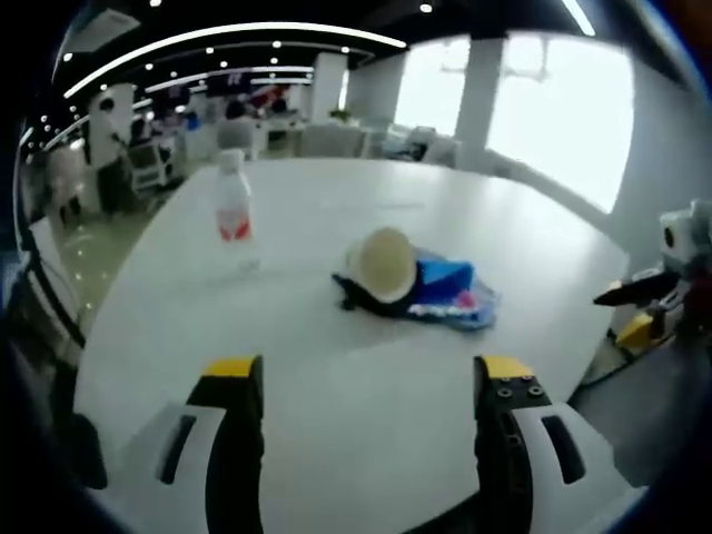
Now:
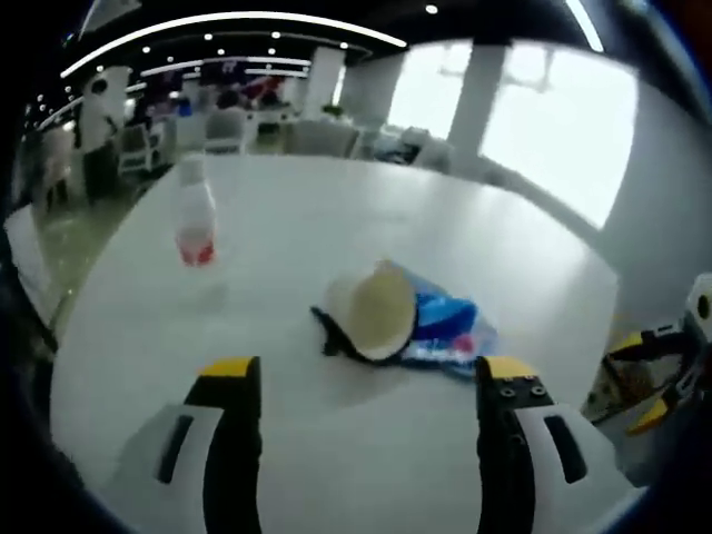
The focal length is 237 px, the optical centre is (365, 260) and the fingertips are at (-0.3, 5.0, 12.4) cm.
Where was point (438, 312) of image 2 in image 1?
[439, 271]
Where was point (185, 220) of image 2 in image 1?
[225, 204]
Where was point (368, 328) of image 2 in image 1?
[376, 275]
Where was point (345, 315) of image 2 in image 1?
[358, 269]
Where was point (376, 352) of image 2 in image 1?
[385, 295]
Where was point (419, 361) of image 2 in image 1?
[426, 315]
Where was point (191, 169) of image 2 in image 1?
[227, 161]
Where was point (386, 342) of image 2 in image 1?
[393, 287]
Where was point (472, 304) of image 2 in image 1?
[469, 264]
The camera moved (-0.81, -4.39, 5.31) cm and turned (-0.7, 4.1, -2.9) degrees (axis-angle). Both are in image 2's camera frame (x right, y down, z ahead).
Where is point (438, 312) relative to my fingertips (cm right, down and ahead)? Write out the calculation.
Match in image 1: (439, 271)
Lens distortion: small
With the camera's turn undone = (439, 271) rotated by (0.7, -4.1, 2.9) degrees = (420, 271)
Disparity in y = 271 - 312 = -41 px
Pixels from centre = 271 - 260 = 11 px
Depth = (focal length * move down - pixels from centre * move ahead) / disparity = (237 * (-4.39) - 11 * 5.31) / (-41) = (-1040.43 - 58.41) / (-41) = -1098.84 / (-41) = 26.8 cm
Right of the camera: about 8.8 cm
Down from the camera: about 6.2 cm
Offset = (right, down, depth) - fingertips = (8.8, 6.2, 26.8) - (-0.3, 5.0, 12.4) = (9.1, 1.2, 14.4) cm
Between the fingers? no
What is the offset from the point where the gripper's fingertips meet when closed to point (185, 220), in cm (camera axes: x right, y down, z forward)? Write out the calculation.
Match in image 1: (225, 204)
Lens distortion: too large to triangulate
Estimated depth: about 18.3 cm
Right of the camera: about -17.9 cm
Down from the camera: about -3.9 cm
Offset = (right, down, depth) - fingertips = (-17.9, -3.9, 18.3) - (-0.3, 5.0, 12.4) = (-17.6, -8.9, 5.9) cm
Between the fingers? no
